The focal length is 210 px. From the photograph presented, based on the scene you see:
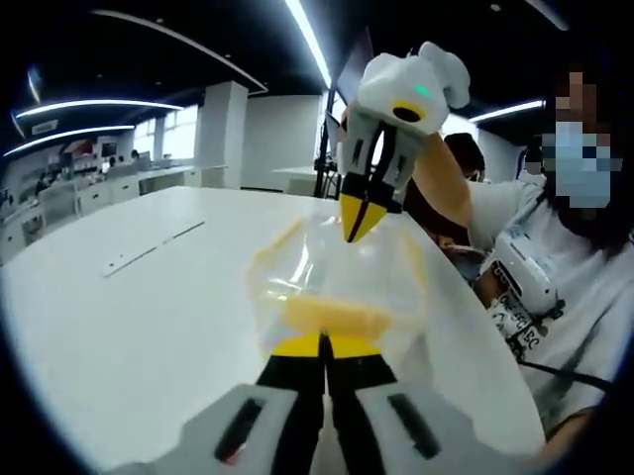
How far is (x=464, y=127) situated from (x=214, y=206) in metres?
5.690

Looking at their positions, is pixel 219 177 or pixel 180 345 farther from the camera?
pixel 219 177

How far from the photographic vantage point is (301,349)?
88 mm

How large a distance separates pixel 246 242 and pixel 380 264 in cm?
25.2

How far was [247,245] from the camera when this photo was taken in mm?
369

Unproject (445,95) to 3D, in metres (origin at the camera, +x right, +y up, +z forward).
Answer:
(0.098, 0.113, 0.116)

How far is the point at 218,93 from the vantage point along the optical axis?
3.362 meters

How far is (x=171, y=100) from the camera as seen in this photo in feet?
11.197

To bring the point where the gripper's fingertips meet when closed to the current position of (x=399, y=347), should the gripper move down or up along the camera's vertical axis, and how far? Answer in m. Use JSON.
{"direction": "down", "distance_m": 0.062}

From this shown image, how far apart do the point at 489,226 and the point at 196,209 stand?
0.781 metres

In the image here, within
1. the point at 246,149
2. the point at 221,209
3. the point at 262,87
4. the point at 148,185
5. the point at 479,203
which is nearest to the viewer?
the point at 479,203

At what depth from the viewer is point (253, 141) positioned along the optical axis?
4619mm

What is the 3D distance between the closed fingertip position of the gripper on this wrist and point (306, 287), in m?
0.149

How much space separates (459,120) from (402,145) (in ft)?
18.499

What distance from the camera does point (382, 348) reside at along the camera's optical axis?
179 millimetres

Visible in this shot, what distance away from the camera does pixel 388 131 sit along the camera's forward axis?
0.592 ft

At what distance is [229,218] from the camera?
510mm

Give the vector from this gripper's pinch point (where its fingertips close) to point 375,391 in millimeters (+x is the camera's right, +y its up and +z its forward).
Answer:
(20, -1, -71)

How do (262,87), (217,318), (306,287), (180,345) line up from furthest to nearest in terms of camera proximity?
(262,87) > (306,287) > (217,318) > (180,345)

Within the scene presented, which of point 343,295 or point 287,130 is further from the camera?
point 287,130

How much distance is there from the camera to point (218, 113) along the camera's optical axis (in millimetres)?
3521

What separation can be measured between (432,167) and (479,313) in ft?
0.784

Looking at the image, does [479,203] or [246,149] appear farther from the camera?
[246,149]

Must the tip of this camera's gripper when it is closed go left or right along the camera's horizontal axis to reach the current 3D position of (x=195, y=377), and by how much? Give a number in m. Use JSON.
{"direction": "left", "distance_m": 0.102}

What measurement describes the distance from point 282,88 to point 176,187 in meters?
4.649

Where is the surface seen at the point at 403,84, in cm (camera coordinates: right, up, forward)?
(5.5, 10.2, 10.5)

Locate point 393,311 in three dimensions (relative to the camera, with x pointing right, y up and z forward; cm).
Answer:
(8.8, -9.1, 23.5)
